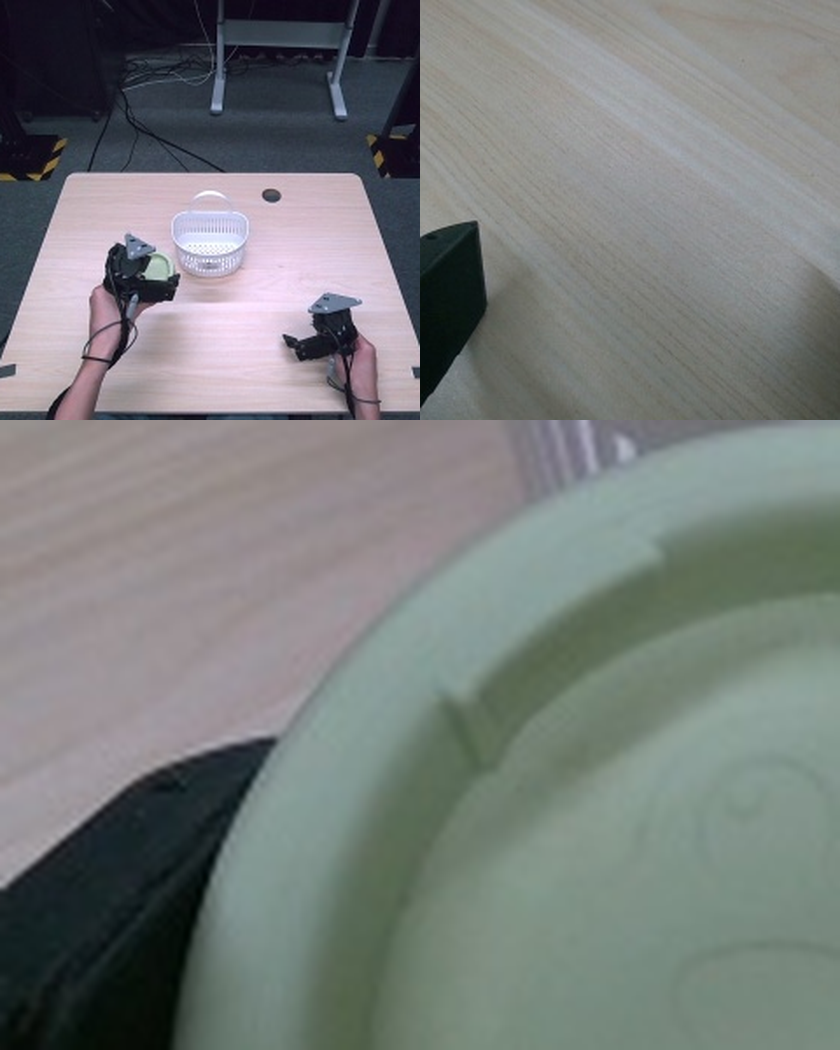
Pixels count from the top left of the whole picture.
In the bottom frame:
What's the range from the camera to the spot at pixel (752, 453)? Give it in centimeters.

7.5

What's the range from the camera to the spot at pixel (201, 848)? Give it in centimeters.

8.2

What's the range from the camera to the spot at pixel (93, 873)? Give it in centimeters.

7.9

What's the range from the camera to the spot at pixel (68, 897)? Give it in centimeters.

7.7

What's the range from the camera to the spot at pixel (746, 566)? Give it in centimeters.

7.5

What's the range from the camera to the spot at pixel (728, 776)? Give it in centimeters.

7.3

